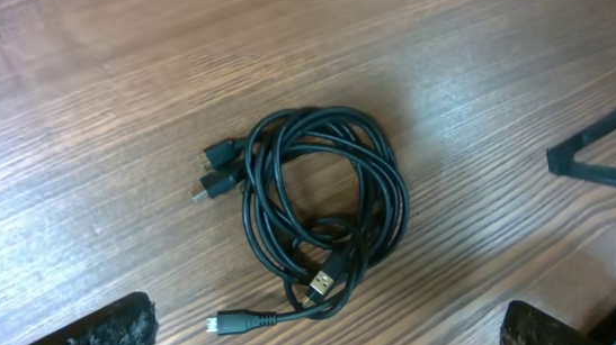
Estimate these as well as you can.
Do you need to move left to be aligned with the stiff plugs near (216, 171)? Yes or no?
yes
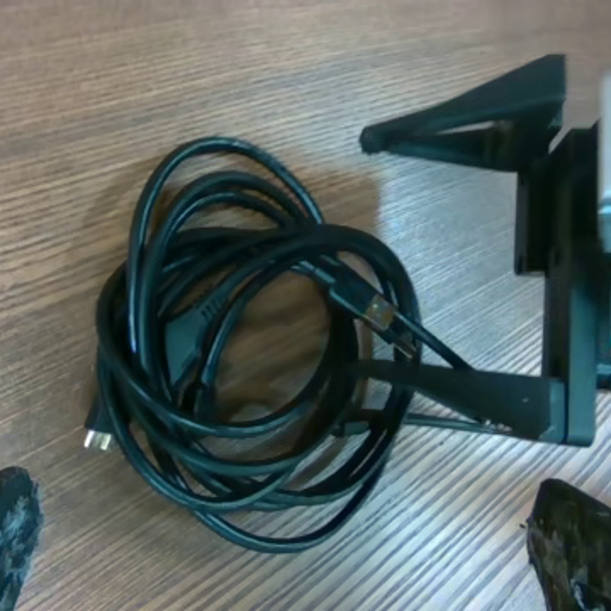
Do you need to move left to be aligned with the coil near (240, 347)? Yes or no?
yes
